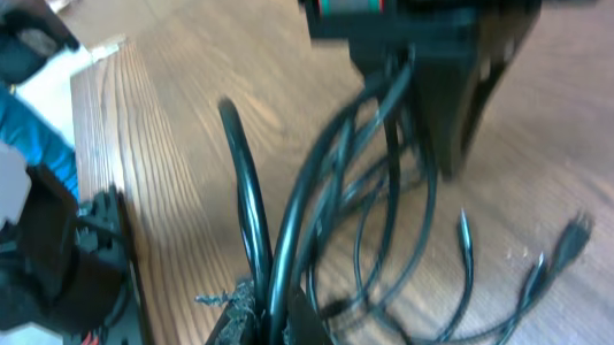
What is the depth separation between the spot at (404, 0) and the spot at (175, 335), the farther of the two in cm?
Approx. 18.5 centimeters.
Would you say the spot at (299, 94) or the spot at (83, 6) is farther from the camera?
The spot at (83, 6).
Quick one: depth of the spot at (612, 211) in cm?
Approx. 28.1 centimeters.
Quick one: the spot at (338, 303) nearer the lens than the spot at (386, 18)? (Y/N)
N.
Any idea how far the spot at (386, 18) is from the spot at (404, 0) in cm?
Approx. 0.8 centimeters.
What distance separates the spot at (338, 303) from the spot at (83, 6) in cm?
Approx. 68.9 centimeters.
